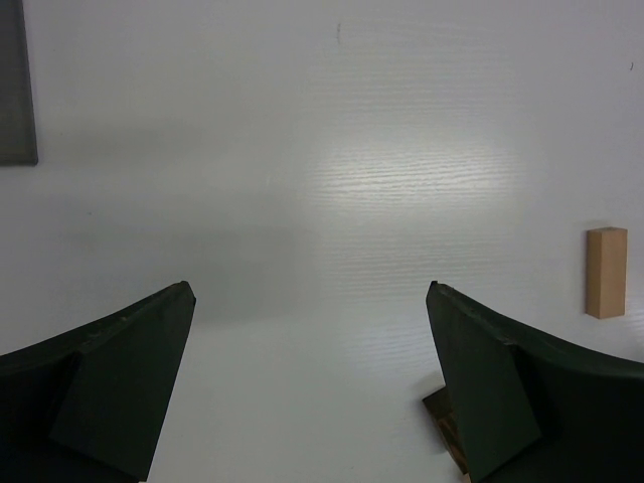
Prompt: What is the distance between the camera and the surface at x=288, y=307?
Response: The camera is separated from the surface at x=288, y=307 by 30.0 cm.

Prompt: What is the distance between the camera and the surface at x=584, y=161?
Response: The camera is separated from the surface at x=584, y=161 by 31.5 cm.

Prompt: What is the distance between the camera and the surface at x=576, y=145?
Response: The camera is separated from the surface at x=576, y=145 by 31.2 cm.

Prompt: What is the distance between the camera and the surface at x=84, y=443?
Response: The camera is separated from the surface at x=84, y=443 by 8.1 cm.

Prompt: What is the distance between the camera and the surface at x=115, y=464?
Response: The camera is separated from the surface at x=115, y=464 by 9.3 cm.

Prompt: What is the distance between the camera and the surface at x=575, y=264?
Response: The camera is separated from the surface at x=575, y=264 by 33.0 cm.

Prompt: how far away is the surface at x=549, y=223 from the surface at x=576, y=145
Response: The surface at x=576, y=145 and the surface at x=549, y=223 are 6.5 cm apart.

